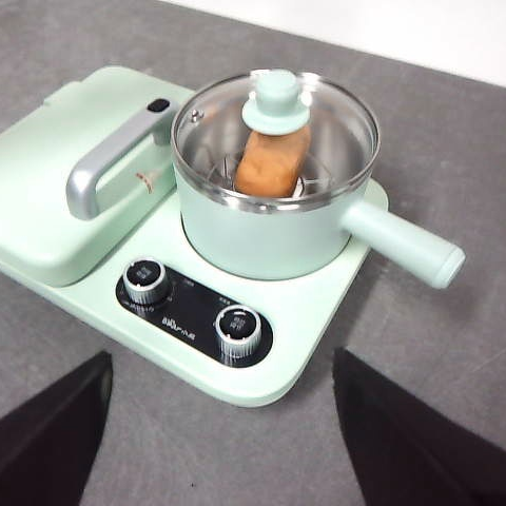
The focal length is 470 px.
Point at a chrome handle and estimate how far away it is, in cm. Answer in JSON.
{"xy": [151, 120], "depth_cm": 40.5}
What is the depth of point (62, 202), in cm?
39.5
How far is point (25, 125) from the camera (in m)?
0.467
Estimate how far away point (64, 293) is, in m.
0.379
